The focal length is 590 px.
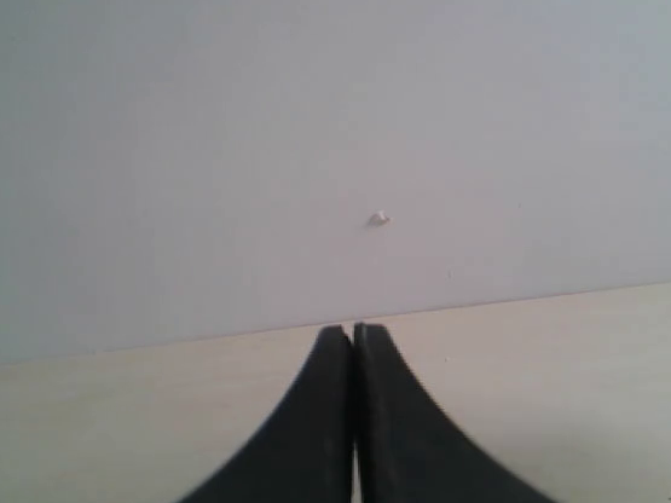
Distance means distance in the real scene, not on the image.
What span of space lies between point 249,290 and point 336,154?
18.8 centimetres

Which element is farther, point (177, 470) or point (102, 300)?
point (102, 300)

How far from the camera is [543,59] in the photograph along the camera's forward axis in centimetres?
61.3

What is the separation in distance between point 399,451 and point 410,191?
23.49 inches

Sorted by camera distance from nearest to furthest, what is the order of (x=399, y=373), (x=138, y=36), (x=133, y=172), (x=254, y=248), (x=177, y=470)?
(x=399, y=373) < (x=177, y=470) < (x=138, y=36) < (x=133, y=172) < (x=254, y=248)

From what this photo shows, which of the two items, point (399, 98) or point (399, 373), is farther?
point (399, 98)

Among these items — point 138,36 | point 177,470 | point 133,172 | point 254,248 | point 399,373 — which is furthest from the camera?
point 254,248

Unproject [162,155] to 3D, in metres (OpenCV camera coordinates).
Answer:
(-0.176, -0.098, 0.604)

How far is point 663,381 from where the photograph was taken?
563 mm

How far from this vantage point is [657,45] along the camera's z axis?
622mm

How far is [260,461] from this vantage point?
0.074 m

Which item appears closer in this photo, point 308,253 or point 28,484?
point 28,484

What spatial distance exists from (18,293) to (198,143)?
0.836 ft

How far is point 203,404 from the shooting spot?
58.8cm

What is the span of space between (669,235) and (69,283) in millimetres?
703

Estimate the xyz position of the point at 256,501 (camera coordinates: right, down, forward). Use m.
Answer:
(-0.008, 0.026, 0.065)

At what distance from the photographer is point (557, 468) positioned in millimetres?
465

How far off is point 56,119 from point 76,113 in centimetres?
2.0

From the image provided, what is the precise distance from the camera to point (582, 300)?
73.9 cm

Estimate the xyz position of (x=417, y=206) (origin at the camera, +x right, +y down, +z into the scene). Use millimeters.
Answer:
(93, -51, 669)

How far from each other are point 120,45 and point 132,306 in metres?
0.283

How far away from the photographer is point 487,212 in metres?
0.685

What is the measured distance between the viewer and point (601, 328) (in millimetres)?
669
